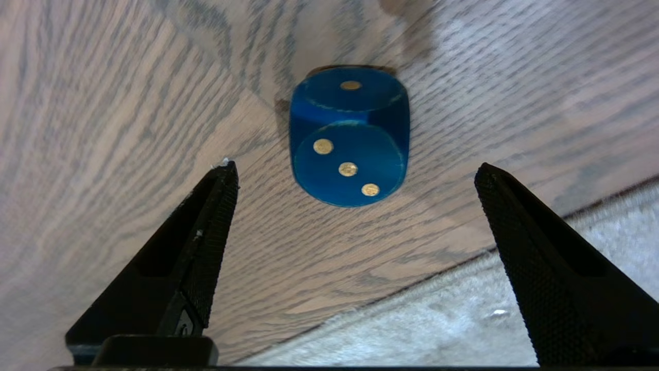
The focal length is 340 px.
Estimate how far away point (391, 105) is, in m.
0.124
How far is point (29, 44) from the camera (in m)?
0.159
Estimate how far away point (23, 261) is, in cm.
28.3
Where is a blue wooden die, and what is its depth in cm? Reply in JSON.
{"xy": [348, 102], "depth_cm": 12.3}
